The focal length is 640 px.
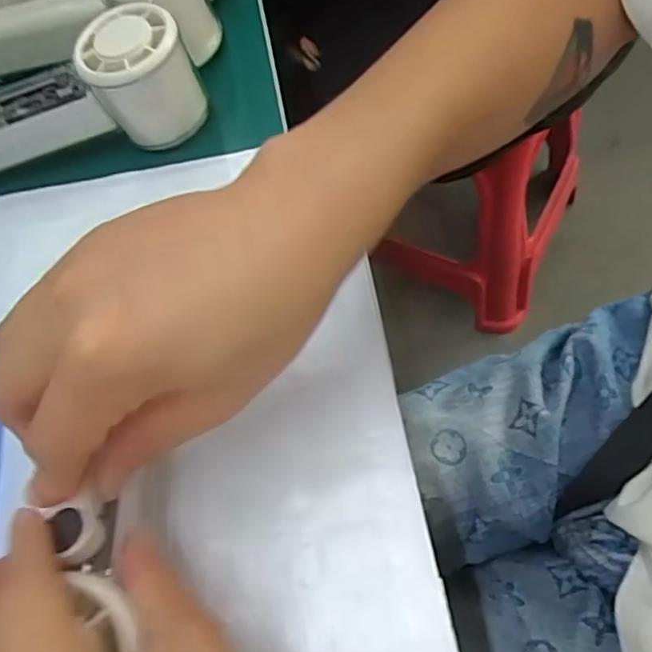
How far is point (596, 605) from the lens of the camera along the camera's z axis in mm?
364

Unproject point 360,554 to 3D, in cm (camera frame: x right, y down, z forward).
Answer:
(1.3, 9.0, 25.4)

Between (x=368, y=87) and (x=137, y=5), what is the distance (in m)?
0.17

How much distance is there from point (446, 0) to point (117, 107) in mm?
187

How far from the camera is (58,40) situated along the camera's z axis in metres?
0.38

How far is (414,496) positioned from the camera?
10.34 inches

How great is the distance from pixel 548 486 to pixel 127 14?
0.35 metres

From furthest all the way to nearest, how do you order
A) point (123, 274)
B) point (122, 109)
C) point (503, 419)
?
point (503, 419)
point (122, 109)
point (123, 274)

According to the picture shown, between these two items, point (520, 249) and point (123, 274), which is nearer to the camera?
point (123, 274)

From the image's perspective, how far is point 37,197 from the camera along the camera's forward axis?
36.4cm

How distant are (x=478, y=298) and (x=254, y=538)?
2.730 feet

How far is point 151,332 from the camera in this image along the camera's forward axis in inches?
6.96

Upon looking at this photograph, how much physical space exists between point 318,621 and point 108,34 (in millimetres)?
306

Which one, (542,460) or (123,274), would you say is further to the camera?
(542,460)

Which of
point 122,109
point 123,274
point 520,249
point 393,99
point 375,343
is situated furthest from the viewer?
point 520,249

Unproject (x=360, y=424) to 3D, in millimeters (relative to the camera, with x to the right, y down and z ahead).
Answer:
(15, 43, 279)

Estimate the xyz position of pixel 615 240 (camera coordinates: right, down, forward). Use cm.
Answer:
(54.6, -16.2, 121.4)

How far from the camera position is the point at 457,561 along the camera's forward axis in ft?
1.28

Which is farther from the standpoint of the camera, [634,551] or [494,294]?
[494,294]

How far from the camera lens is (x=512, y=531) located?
0.38m

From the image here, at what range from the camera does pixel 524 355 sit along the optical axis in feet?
1.38

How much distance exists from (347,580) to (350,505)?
0.096 ft

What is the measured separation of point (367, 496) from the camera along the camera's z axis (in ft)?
0.87
